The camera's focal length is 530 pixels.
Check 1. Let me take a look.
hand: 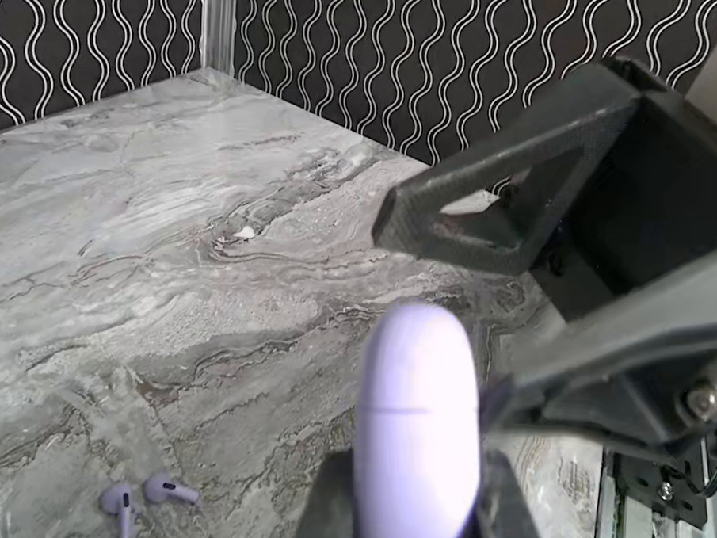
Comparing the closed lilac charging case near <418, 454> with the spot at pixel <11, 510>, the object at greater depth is the spot at pixel <11, 510>.
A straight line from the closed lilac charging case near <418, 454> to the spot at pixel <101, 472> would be 36.8 centimeters long.
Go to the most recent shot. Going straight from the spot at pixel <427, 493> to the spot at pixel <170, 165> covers 64.3 centimeters.
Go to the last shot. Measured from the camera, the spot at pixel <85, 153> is 65.0 centimeters away.
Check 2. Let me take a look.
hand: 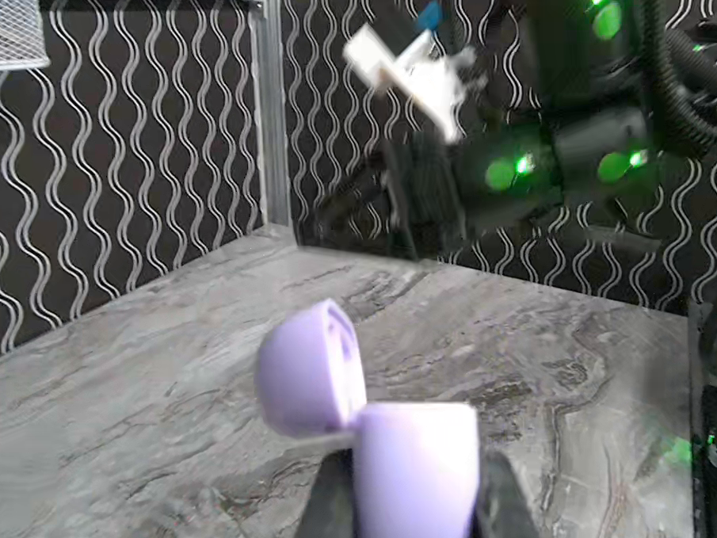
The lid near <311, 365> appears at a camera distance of 9.4 centimeters.
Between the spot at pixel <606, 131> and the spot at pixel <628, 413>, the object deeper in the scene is the spot at pixel <628, 413>.
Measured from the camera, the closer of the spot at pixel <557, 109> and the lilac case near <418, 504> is the lilac case near <418, 504>.
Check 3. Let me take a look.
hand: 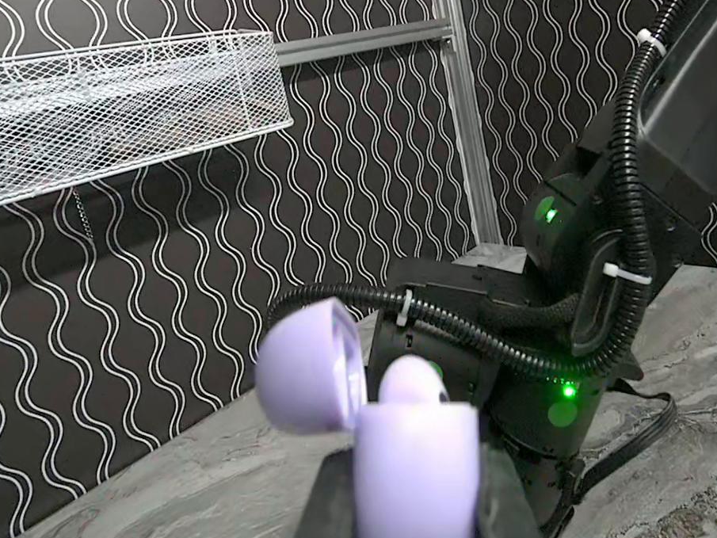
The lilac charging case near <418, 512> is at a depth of 8.0 centimeters.
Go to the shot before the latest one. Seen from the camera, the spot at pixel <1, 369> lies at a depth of 65.7 centimeters.
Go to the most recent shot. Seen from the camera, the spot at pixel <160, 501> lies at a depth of 59.7 centimeters.
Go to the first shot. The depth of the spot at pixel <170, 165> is 66.2 centimeters.
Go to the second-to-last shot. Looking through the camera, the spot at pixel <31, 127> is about 68.4 centimeters away.
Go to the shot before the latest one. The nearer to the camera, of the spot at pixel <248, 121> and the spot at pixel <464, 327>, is the spot at pixel <464, 327>.
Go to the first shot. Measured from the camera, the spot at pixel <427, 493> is 8.1 centimeters away.
